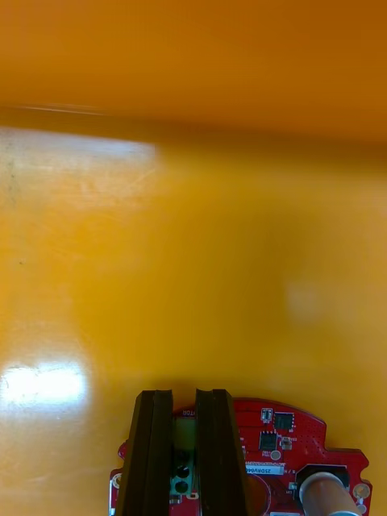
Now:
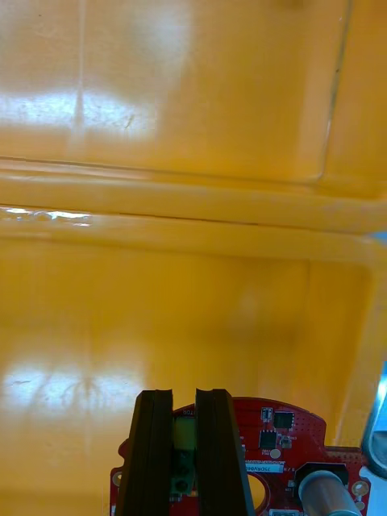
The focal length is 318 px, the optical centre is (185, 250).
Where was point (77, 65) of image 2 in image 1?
out of view
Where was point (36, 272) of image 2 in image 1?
[153, 239]
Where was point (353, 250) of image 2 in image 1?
out of view
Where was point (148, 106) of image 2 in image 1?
out of view
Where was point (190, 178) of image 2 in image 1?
out of view
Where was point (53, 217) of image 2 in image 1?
out of view
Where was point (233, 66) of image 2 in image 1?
out of view
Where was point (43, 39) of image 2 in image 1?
out of view
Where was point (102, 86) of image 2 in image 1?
out of view
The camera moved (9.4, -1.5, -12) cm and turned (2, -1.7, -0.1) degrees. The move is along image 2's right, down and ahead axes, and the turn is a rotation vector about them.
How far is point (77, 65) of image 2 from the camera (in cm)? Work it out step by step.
Match in image 1: out of view, so can't triangulate
Depth ≈ 18.6 cm
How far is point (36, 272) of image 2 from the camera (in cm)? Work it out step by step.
Match in image 1: (153, 239)
Lens distortion: small
Corrected for the turn = (153, 239) rotated by (-2, 1.7, 0.1) degrees = (163, 250)
Disparity in x = 163 - 36 = 127 px
Pixels from centre = 163 - 185 = -22 px
Depth = (focal length · move right - pixels from centre · move ahead) / disparity = (318 · 9.4 - (-22) · (-12)) / 127 = (2989.2 - 264) / 127 = 2725.2 / 127 = 21.5 cm
